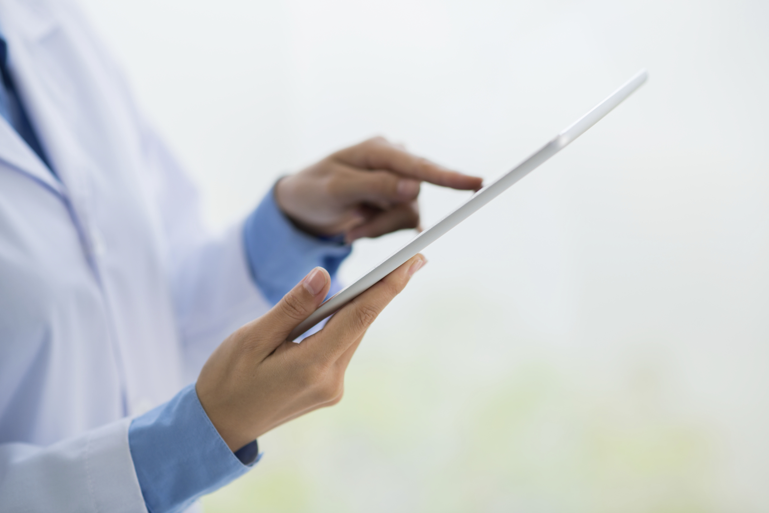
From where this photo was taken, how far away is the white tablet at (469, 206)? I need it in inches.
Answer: I'd estimate 11.3 inches.
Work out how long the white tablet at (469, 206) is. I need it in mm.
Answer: It measures roughly 235 millimetres.
